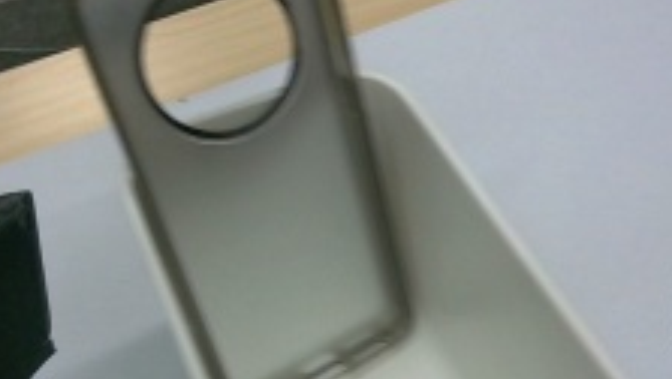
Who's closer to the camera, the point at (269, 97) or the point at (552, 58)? The point at (269, 97)
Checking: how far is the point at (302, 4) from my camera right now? About 202mm
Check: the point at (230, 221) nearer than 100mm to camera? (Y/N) N
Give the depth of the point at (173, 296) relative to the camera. About 205mm
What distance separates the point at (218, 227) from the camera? About 215mm
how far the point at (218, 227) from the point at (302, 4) About 77mm
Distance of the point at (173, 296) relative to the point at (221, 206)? About 32mm
